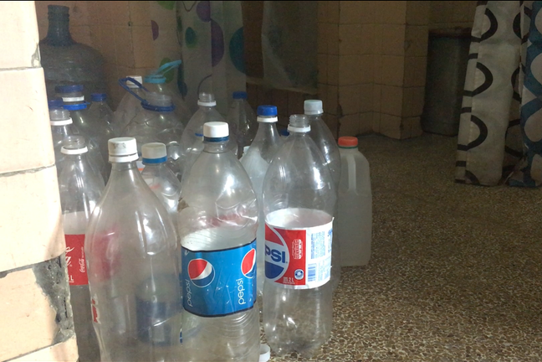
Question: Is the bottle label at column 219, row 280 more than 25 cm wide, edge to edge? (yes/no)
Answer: no

